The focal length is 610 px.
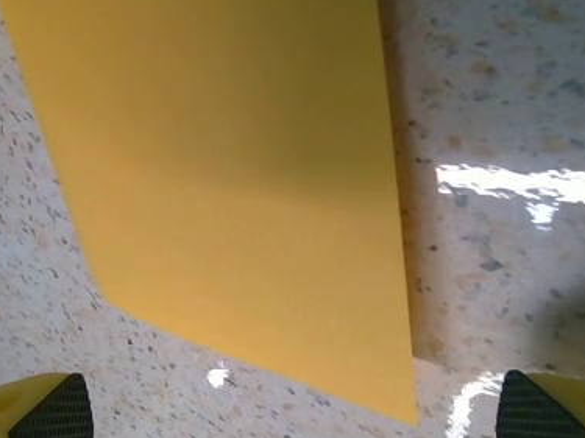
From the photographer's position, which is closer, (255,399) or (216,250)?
(216,250)

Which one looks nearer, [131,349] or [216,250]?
[216,250]

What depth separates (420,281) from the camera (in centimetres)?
10.4

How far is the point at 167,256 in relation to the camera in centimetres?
14.5

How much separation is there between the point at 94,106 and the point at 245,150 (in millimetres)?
42

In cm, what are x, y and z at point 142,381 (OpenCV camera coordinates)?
(-4.6, 5.0, 19.0)

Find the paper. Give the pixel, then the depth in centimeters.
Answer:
[206,61], 10.5 centimeters

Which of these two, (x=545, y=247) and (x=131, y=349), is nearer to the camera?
(x=545, y=247)

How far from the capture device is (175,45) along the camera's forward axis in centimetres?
10.7

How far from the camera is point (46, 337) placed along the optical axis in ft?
0.723

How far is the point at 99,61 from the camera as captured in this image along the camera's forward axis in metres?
0.122

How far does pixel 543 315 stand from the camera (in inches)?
3.67

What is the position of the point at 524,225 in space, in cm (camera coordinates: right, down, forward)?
(3.3, 0.1, 8.7)

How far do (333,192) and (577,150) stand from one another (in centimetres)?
4.0

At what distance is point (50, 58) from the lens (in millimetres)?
131

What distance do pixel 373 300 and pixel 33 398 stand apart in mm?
58

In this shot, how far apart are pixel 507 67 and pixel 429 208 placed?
2.6 cm

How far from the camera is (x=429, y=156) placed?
0.295 ft
